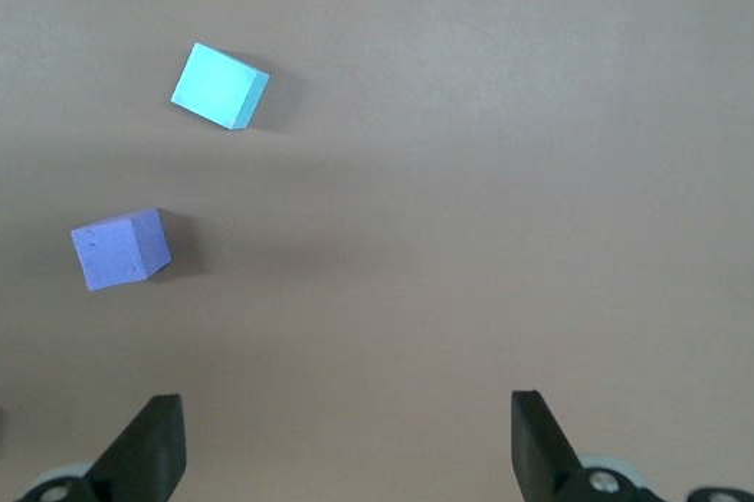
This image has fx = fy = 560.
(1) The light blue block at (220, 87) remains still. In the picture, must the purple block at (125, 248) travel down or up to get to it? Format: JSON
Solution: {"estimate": "up"}
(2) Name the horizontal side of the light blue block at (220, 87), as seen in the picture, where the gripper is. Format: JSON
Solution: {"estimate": "right"}
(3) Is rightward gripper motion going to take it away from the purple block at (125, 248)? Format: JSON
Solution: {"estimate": true}
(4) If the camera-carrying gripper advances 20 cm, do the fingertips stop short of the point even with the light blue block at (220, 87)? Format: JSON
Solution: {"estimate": true}
